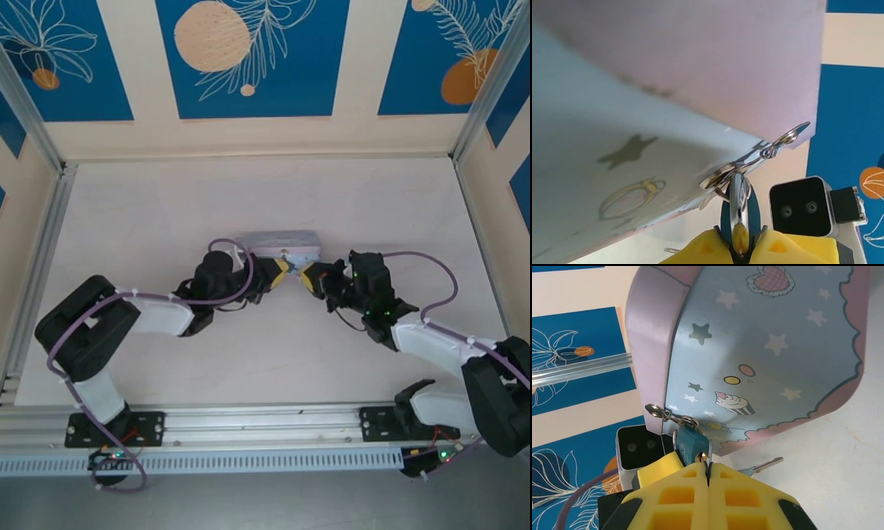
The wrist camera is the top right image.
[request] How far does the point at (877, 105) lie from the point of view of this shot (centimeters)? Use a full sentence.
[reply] Measured from the camera, the point at (877, 105) is 58.4 centimetres away.
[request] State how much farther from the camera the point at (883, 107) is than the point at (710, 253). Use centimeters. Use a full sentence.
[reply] Seen from the camera, the point at (883, 107) lies further off than the point at (710, 253) by about 50.2 centimetres.
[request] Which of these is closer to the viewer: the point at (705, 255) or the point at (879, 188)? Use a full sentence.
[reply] Between the point at (705, 255) and the point at (879, 188), the one more in the foreground is the point at (705, 255).
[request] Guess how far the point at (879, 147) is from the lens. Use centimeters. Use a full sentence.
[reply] Measured from the camera, the point at (879, 147) is 57.6 centimetres away.
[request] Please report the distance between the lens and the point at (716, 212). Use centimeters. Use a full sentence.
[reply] The camera is separated from the point at (716, 212) by 47.7 centimetres.
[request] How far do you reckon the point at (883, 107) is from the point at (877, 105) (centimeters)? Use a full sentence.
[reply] The distance separating the point at (883, 107) and the point at (877, 105) is roughly 1.1 centimetres.
